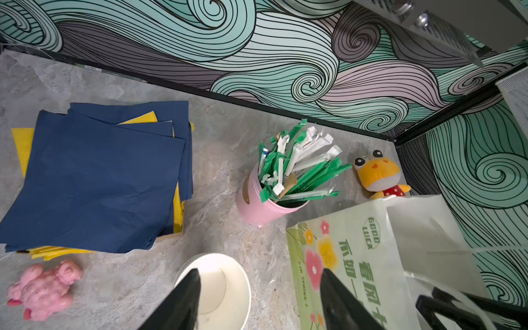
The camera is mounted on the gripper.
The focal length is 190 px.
Distance from the fingertips to the round pink cup: 25 centimeters.
